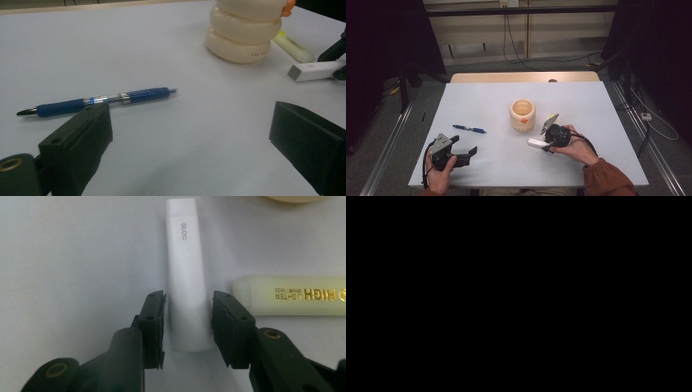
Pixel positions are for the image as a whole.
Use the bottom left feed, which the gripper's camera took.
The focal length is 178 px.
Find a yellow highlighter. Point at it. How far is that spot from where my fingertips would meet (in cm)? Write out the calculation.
Where the fingertips would meet: pixel (186, 303), depth ~ 11.2 cm
Yellow highlighter: pixel (294, 300), depth ~ 10.4 cm
Ahead = object depth - fingertip depth = 10.4 - 11.2 = -0.8 cm
Right of the fingertips ~ 6.3 cm
Down from the fingertips ~ -0.2 cm
Straight-line distance = sqrt(ahead**2 + right**2 + down**2) = sqrt((-0.8)**2 + 6.3**2 + (-0.2)**2) = 6.4 cm
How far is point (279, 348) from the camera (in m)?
0.057
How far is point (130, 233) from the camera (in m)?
0.122
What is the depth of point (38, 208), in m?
0.124
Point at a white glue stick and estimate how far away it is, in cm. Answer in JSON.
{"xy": [185, 278], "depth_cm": 8.6}
